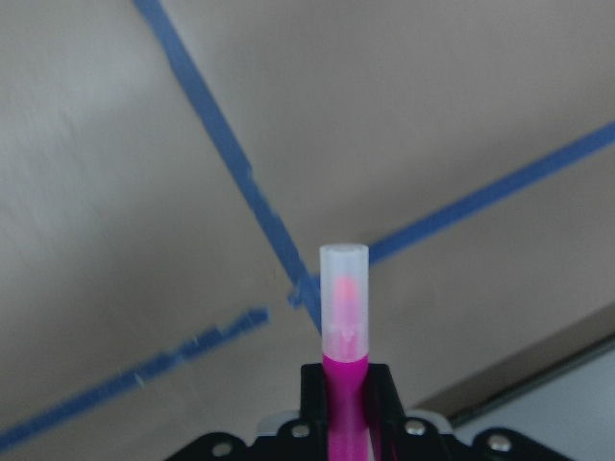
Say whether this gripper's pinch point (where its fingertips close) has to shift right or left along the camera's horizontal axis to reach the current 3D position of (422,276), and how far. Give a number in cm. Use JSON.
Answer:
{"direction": "right", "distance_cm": 4.3}

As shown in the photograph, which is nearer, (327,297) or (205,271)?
(327,297)

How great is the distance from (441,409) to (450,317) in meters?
0.051

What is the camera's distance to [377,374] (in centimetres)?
14.3

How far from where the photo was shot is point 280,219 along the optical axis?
0.210 m

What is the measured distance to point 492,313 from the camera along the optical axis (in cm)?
22.8

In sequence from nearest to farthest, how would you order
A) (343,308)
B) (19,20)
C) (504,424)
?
(343,308), (19,20), (504,424)

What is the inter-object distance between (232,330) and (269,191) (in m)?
0.070

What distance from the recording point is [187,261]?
20.9 centimetres

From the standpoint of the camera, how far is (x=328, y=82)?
0.659 ft

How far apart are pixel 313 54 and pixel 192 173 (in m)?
0.076

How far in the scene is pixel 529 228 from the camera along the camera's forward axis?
0.727 ft

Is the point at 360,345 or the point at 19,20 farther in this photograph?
the point at 19,20

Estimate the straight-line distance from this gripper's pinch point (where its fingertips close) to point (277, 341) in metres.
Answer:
0.066

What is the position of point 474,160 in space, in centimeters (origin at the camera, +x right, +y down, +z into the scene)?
(7.8, -3.4, 21.3)

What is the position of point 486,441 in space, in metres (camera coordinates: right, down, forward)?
(0.041, 0.049, 0.104)

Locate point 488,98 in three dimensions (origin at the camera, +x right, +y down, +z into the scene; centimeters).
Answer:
(8.4, -6.3, 20.9)

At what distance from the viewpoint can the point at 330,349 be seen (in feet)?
0.480

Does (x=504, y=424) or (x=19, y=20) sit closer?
(x=19, y=20)

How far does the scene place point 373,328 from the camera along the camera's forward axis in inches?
8.80

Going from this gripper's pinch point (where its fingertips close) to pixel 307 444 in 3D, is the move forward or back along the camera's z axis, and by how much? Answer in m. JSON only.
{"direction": "back", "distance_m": 0.053}

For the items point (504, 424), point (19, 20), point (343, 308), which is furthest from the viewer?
point (504, 424)

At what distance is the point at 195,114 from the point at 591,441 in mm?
263

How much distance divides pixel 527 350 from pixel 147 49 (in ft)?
0.770

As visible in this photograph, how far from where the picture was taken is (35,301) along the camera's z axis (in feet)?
0.675

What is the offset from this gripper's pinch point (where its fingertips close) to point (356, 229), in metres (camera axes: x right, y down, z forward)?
(0.010, -0.059, 0.054)

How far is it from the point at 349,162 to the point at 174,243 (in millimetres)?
90
